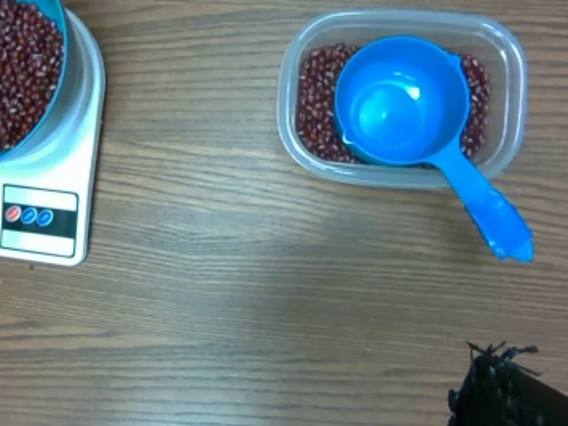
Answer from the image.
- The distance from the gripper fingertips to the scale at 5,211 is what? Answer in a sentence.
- The Euclidean distance from the gripper fingertips to the scale is 384mm.
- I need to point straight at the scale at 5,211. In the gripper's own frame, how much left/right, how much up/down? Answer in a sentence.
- To line the gripper up with the scale at 5,211 in its own frame, it should move 177mm to the left and 124mm down.
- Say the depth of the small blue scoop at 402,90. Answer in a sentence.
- Measured from the camera, the small blue scoop at 402,90 is 390mm away.
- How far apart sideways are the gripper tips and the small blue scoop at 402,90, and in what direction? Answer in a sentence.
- Centering the tool tip on the small blue scoop at 402,90 calls for a sideways translation of 141mm to the right.
